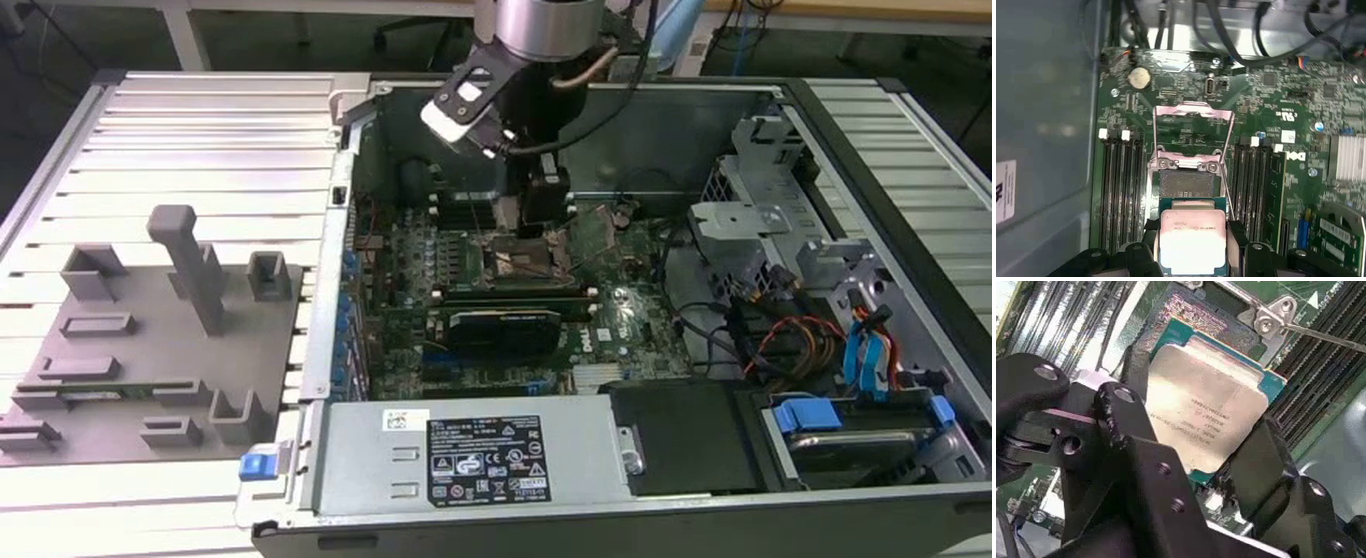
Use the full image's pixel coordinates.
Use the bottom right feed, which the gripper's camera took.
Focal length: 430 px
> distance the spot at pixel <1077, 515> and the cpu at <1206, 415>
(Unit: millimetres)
63 millimetres.
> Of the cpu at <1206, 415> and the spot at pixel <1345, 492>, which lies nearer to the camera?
The cpu at <1206, 415>.
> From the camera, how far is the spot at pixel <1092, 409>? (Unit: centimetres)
11.1 centimetres.
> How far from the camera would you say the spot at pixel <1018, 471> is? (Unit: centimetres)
10.0 centimetres.
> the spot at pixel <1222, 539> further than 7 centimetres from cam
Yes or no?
Yes.
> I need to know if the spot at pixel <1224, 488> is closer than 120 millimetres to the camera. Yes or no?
No.
